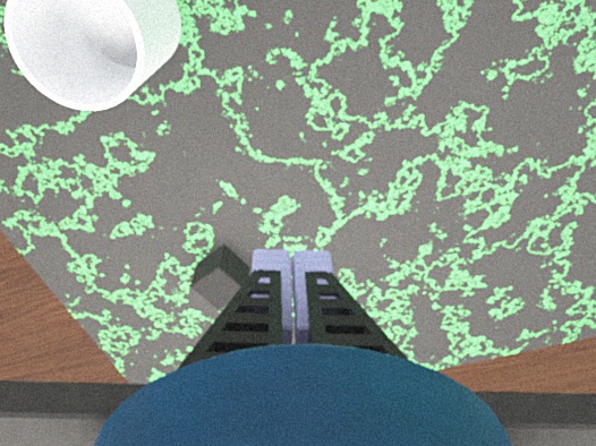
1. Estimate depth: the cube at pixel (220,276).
413 mm
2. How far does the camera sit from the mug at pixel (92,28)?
322 mm
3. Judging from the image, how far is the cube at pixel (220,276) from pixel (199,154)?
118 mm
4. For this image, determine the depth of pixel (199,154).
386 mm
